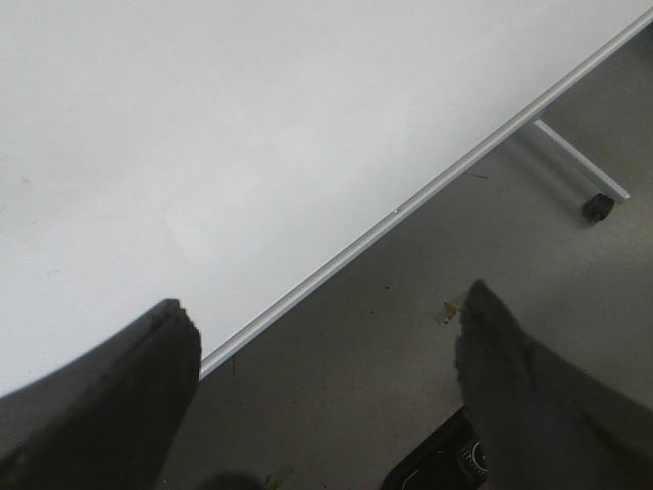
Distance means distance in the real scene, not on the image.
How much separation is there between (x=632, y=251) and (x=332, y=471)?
33.13 inches

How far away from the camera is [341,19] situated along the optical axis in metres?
0.376

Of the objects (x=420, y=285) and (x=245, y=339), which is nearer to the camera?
(x=245, y=339)

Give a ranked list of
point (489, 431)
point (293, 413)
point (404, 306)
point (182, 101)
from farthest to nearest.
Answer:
1. point (404, 306)
2. point (293, 413)
3. point (182, 101)
4. point (489, 431)

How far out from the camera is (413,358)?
1100mm

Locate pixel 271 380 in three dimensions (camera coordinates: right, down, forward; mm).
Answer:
(-121, 344, 1093)

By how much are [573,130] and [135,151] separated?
1.250 m

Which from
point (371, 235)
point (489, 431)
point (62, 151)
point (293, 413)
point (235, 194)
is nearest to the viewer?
point (489, 431)

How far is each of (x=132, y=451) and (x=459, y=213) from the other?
1.200 m

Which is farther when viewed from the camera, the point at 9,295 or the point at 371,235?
the point at 371,235

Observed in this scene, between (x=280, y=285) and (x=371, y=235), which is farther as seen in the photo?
(x=371, y=235)

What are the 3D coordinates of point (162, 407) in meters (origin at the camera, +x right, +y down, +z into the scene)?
(-0.032, 0.036, 0.098)

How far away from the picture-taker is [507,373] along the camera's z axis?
91 millimetres

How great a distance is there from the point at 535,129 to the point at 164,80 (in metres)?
1.104

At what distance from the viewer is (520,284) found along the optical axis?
3.802 feet

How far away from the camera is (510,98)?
0.514 metres

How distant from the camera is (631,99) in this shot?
1.341 m

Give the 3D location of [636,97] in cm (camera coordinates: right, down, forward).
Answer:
(82.1, -33.2, 134.2)

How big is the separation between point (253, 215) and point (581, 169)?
3.466 feet

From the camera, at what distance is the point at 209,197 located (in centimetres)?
38.2

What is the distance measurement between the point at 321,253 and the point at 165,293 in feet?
0.472

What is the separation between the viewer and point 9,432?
65 millimetres

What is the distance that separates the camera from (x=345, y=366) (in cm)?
109.8
